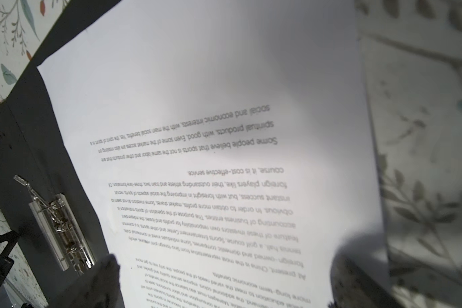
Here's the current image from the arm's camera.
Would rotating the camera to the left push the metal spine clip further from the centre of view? no
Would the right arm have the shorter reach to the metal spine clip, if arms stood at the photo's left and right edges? no
